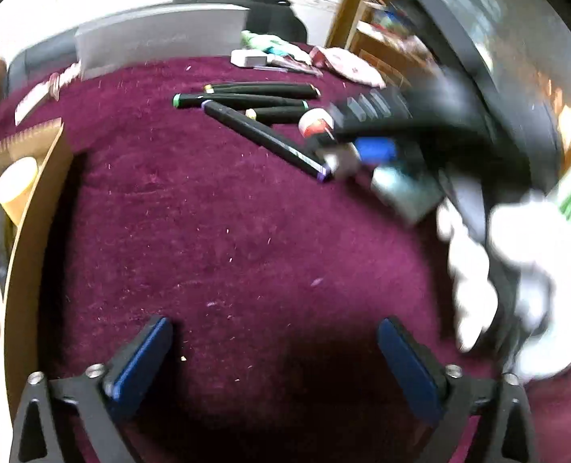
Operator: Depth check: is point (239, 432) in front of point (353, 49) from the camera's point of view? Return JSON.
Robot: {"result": true}
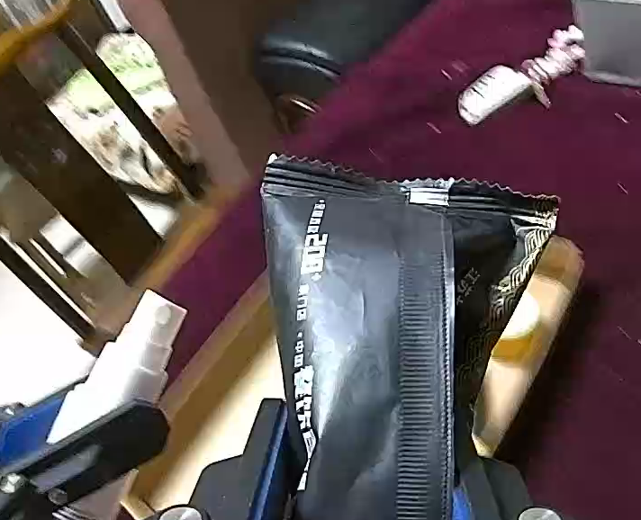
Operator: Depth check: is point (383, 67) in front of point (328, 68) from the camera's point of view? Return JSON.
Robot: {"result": true}
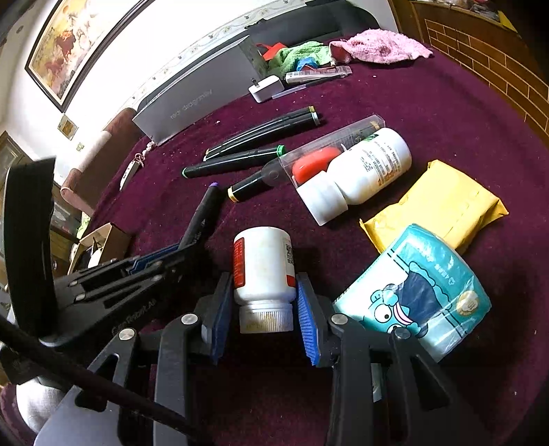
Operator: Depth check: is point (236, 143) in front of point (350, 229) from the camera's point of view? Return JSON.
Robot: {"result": false}
